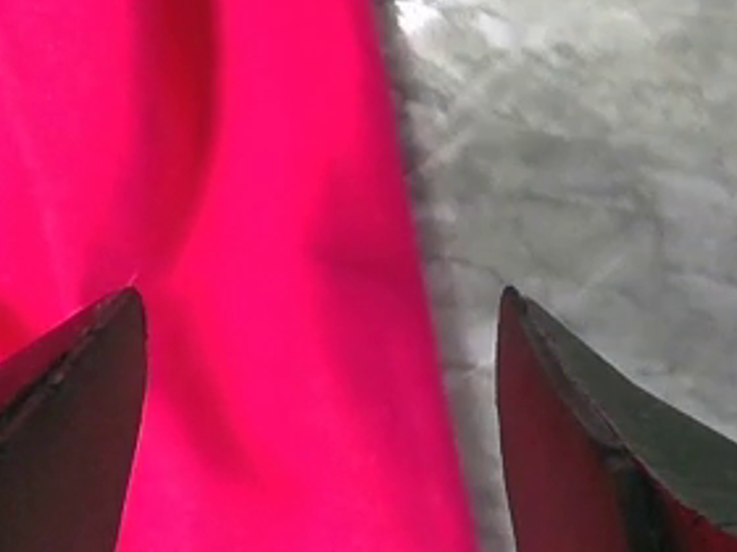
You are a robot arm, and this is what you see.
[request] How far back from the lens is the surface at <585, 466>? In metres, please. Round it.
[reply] 0.09
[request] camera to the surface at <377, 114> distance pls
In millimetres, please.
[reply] 170
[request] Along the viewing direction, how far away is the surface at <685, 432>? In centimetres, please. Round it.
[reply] 9
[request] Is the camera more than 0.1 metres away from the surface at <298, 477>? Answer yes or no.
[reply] yes
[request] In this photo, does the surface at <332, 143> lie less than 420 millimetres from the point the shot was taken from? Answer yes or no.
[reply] yes
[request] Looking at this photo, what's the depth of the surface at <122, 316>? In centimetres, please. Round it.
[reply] 14
